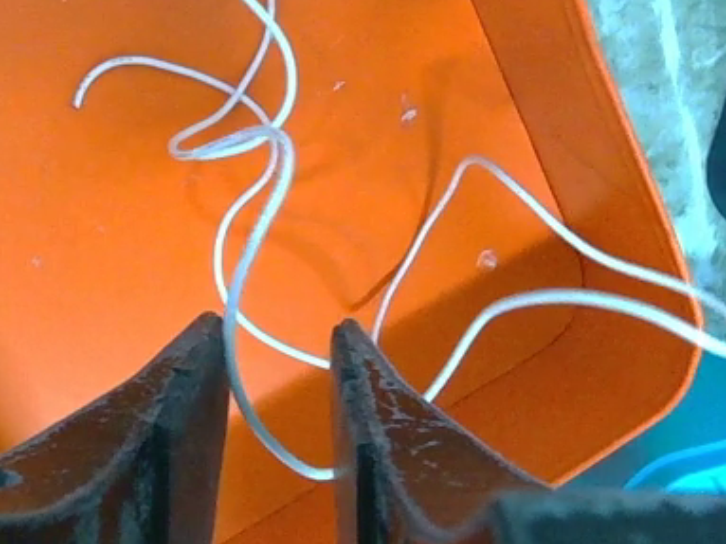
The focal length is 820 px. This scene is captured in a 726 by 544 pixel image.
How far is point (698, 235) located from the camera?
10.54 inches

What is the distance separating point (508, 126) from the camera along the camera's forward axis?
9.31 inches

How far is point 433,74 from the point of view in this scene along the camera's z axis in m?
0.23

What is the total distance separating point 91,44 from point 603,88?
0.402ft

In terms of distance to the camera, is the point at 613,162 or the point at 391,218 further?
the point at 391,218

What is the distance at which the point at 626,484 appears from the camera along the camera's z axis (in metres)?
0.22

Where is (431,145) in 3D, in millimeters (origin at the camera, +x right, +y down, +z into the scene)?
(19, -36, 231)

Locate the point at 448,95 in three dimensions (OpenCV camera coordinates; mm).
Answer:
(23, -49, 229)

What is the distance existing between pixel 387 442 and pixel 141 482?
26mm

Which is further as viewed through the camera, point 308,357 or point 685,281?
point 308,357

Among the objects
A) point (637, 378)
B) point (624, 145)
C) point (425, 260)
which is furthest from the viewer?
point (425, 260)

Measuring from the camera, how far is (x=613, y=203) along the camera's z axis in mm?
210

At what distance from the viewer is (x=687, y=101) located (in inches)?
10.04

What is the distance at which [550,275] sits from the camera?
0.25 metres

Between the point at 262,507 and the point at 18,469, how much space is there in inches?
6.74

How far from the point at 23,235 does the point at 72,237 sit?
1.2 cm

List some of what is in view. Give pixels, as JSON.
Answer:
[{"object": "loose white cable", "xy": [241, 141]}]

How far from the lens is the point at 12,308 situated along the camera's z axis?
20.7cm
